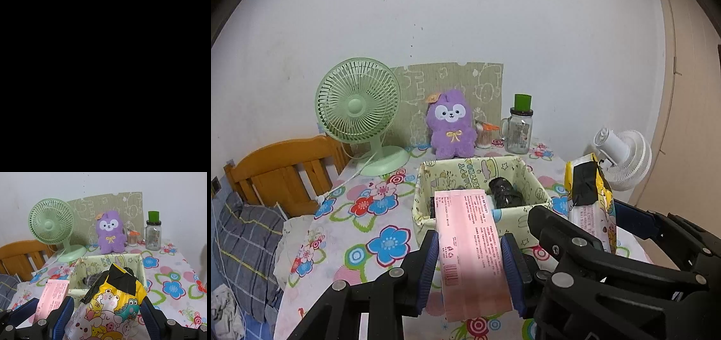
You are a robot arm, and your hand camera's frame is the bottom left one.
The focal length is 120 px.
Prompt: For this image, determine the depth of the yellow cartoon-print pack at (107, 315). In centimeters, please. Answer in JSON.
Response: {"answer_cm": 8.3}

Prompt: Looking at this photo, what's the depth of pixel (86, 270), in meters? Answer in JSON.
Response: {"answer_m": 0.401}

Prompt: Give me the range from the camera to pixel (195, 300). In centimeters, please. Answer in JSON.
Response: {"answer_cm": 26.4}

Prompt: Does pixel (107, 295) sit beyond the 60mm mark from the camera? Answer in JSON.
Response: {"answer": true}

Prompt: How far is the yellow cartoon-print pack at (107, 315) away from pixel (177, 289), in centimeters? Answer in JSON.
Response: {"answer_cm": 33.7}

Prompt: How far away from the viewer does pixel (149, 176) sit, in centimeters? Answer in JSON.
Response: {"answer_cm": 49.9}

